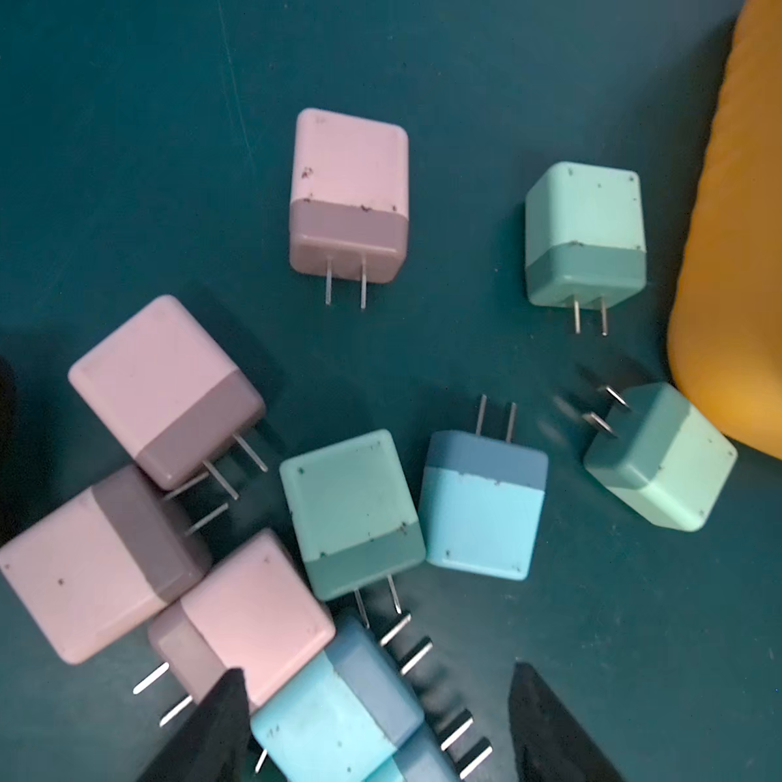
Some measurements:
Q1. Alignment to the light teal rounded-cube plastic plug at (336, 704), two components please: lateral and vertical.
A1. 14 millimetres to the left / 55 millimetres down

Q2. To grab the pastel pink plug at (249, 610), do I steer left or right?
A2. left

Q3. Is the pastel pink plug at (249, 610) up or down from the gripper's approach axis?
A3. down

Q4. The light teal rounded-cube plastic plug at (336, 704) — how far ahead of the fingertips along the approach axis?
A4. 25 millimetres

